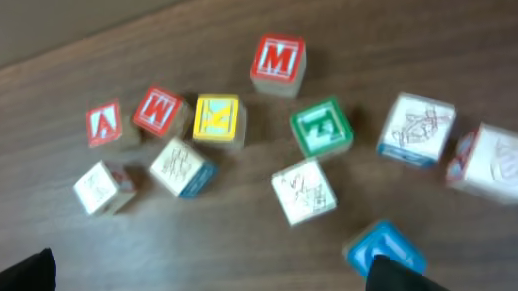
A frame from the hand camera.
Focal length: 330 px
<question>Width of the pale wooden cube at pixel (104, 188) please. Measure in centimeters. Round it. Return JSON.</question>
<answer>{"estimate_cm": 4}</answer>
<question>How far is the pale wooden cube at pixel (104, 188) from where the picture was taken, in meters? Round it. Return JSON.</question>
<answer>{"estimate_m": 0.24}</answer>
